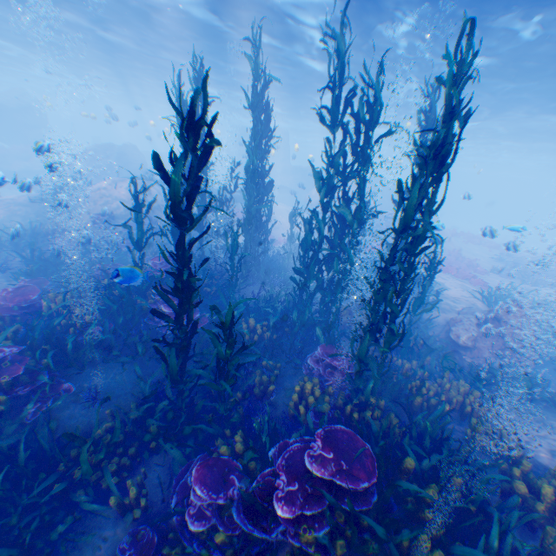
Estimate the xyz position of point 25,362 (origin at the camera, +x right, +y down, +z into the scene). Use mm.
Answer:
(-5099, 1711, 5617)

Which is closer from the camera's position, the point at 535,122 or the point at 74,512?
the point at 74,512

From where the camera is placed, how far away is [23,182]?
32.1 feet

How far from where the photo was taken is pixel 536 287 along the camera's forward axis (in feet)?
66.3

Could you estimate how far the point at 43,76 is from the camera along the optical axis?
35688 millimetres

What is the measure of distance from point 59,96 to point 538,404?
73.7 m

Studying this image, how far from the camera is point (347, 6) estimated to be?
6.04 metres

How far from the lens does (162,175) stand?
3.69 metres

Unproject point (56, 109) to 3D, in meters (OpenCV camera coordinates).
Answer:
(-58.11, -44.18, 73.06)

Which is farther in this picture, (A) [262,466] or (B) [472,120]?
(B) [472,120]

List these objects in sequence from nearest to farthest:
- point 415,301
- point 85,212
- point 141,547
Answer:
point 141,547, point 415,301, point 85,212

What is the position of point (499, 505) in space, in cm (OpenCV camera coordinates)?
(339, 348, 426)

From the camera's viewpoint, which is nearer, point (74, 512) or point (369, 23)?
point (74, 512)

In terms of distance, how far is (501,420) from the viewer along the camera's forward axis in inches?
275

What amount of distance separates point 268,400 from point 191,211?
501cm

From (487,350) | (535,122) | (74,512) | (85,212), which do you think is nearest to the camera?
(74,512)

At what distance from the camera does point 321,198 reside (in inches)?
283

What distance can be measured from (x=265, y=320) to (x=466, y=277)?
1648 centimetres

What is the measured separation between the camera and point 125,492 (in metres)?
5.04

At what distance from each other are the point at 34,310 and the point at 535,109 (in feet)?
112

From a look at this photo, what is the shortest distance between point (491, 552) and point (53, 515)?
6420mm

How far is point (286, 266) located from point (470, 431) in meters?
9.62

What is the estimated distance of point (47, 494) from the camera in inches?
172
